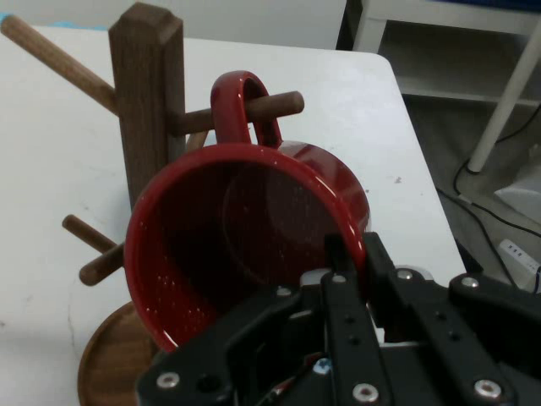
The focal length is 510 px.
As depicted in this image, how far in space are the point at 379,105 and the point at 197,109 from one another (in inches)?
10.09

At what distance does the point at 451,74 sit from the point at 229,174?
143.1 centimetres

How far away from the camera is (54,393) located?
40.0 centimetres

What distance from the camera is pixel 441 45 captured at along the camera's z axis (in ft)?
5.301

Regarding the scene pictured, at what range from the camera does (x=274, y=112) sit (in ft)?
0.647

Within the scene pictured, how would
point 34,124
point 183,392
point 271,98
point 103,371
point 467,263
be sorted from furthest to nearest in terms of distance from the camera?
point 467,263
point 34,124
point 103,371
point 271,98
point 183,392

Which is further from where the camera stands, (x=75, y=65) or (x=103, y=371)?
(x=103, y=371)

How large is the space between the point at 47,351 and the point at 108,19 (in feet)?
2.924

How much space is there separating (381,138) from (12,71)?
48.9 cm

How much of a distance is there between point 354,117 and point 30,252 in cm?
43.3

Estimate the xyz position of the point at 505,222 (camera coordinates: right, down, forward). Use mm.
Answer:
(608, 54, 1342)

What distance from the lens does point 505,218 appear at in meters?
1.443

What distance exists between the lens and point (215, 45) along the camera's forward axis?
77.8cm

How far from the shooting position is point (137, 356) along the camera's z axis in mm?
405

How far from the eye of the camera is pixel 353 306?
12.8 centimetres

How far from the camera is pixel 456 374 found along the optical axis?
9.8 centimetres

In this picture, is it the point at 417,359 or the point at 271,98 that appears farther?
the point at 271,98

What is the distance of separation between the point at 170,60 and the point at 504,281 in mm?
1286

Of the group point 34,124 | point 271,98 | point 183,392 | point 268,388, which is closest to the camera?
point 183,392

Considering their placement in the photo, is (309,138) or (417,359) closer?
(417,359)

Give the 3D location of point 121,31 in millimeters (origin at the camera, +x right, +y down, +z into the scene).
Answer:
(-52, -60, 180)

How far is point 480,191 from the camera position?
151.1 centimetres

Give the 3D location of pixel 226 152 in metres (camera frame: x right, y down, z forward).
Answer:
(-0.016, -0.017, 0.177)
